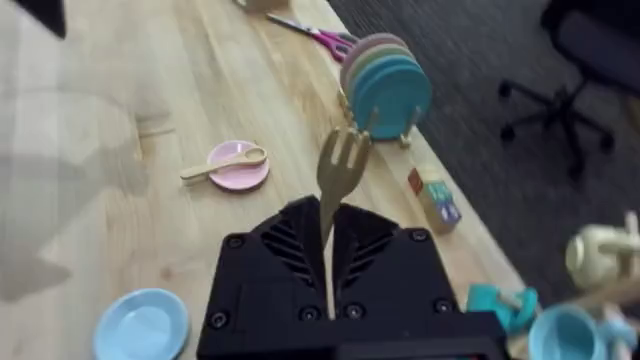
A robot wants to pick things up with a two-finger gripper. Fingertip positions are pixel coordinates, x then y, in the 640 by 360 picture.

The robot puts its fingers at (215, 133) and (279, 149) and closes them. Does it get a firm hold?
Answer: No

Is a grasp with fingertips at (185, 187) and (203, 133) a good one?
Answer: No

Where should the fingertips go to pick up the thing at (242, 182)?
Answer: [[202, 162], [272, 171]]

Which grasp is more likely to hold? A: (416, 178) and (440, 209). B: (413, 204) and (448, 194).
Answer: B

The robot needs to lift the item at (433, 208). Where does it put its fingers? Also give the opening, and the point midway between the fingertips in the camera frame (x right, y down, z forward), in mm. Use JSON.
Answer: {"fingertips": [[414, 217], [461, 207]], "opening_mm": 76, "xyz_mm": [152, 50, 489]}

